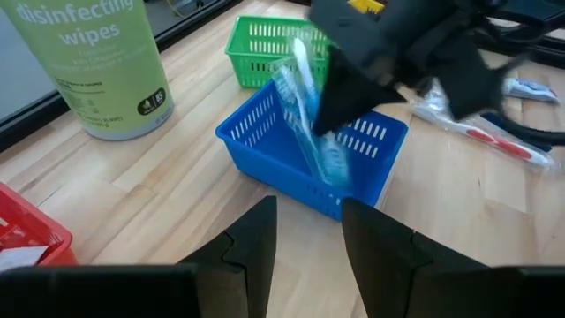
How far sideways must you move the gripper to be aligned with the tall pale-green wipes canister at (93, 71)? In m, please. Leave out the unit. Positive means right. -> -0.18
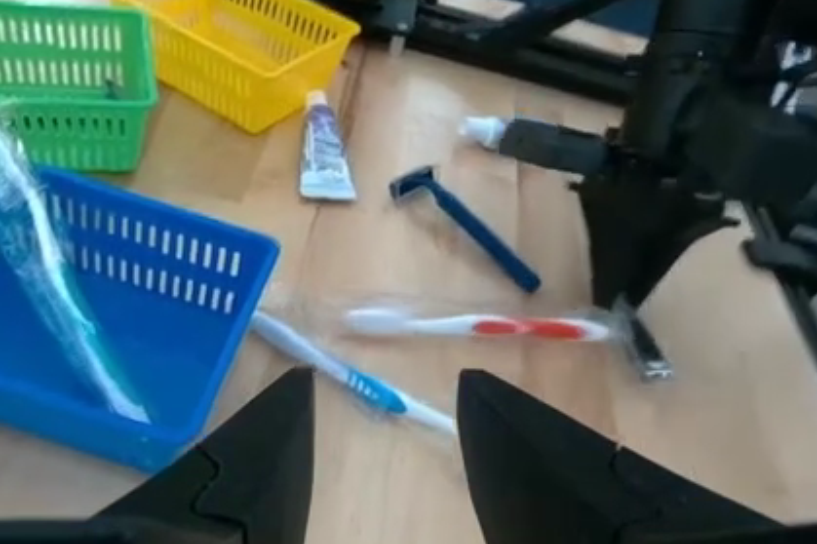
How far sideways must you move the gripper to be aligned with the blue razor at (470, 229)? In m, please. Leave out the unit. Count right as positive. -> 0.08
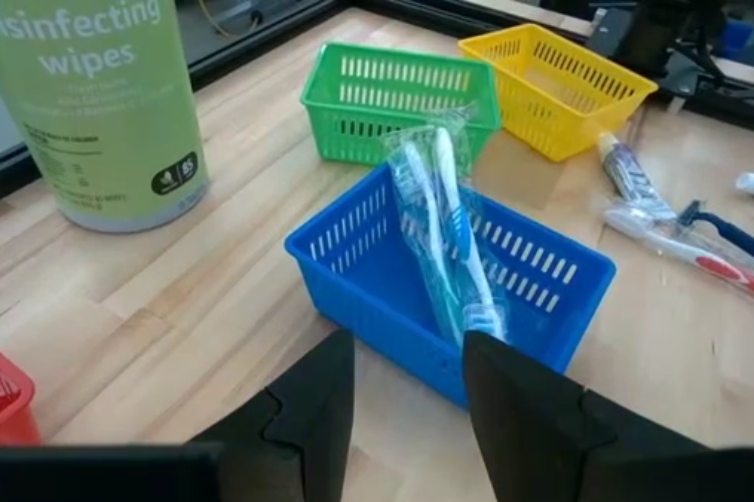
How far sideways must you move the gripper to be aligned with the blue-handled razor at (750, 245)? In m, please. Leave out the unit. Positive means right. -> 0.28
